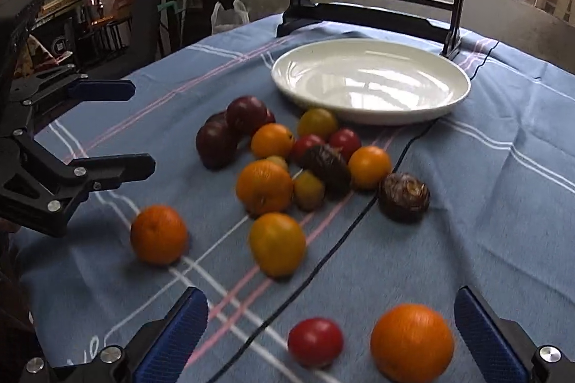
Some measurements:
| the orange fruit seen at x=278, y=242 width estimate | 3.5 cm |
| distant one of the orange fruit seen at x=278, y=242, the white plate seen at x=370, y=82 | the white plate |
| depth of the red tomato seen at x=314, y=340 | 15.0 cm |
